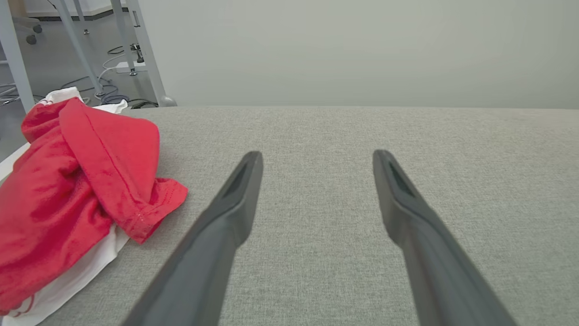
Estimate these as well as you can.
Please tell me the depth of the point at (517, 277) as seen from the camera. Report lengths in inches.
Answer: 8
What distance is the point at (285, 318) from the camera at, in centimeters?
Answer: 20
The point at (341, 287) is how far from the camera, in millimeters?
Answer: 216
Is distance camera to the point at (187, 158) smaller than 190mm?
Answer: no
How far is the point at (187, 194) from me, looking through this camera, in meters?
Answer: 0.29
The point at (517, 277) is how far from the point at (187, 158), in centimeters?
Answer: 34
